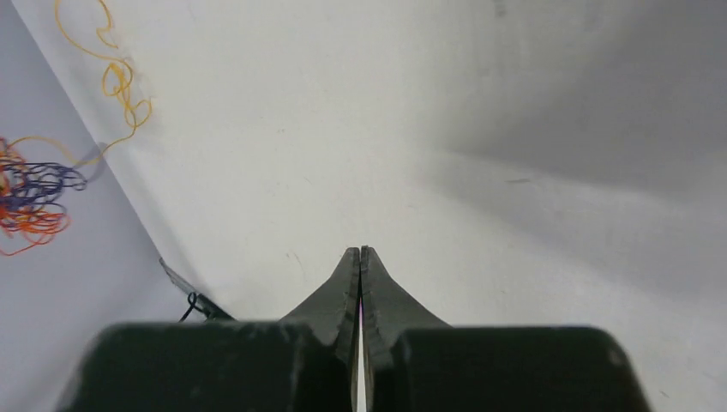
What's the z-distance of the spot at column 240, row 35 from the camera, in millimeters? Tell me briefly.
Depth: 234 mm.
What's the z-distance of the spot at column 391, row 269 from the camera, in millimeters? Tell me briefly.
Depth: 249 mm.
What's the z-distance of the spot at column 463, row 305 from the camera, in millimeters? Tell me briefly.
Depth: 218 mm.
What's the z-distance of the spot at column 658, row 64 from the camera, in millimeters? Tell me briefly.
Depth: 106 mm.
